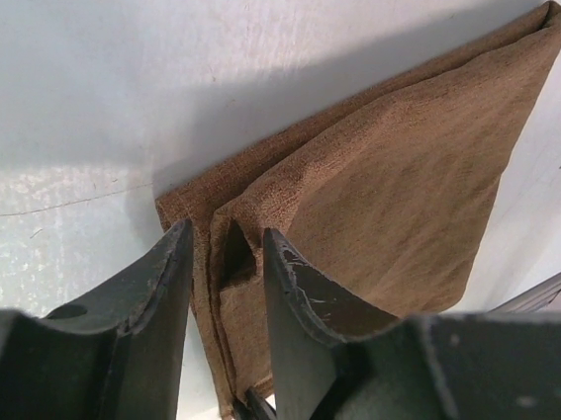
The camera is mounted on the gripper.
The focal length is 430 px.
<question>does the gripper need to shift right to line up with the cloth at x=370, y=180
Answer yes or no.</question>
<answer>yes</answer>
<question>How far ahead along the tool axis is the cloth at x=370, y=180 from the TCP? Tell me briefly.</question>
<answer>The axial distance from the jaws to the cloth at x=370, y=180 is 6.6 cm.</answer>
